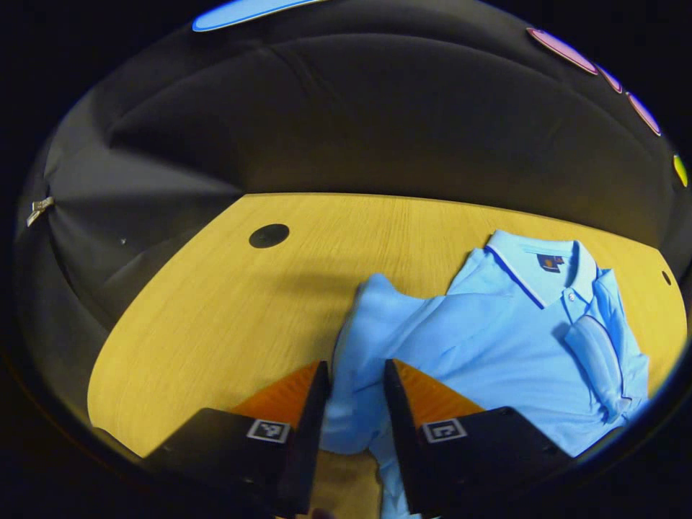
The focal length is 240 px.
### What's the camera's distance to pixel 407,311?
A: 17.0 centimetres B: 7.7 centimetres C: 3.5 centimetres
A

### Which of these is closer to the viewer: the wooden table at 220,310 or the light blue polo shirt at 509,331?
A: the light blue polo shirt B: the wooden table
A

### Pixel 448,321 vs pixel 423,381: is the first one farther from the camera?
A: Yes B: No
A

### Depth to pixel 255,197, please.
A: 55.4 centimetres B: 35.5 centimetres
B

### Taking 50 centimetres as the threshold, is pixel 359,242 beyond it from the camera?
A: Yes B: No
B

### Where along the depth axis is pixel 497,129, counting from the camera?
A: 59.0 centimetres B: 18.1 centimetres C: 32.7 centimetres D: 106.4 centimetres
B

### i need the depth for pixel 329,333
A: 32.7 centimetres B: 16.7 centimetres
B

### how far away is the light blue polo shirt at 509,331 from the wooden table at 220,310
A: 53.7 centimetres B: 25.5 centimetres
B

